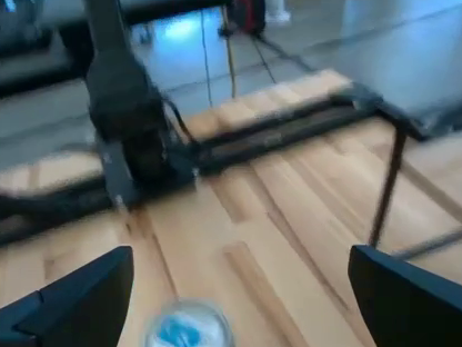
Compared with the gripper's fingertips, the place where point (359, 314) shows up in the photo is lower.
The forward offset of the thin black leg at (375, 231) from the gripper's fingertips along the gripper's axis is 20 cm.
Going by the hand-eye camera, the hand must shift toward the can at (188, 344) down.
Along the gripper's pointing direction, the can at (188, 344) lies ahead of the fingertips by 6 cm.
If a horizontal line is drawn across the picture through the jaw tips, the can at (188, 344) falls below it.
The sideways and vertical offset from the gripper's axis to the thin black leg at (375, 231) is 14 cm to the right and 9 cm down.
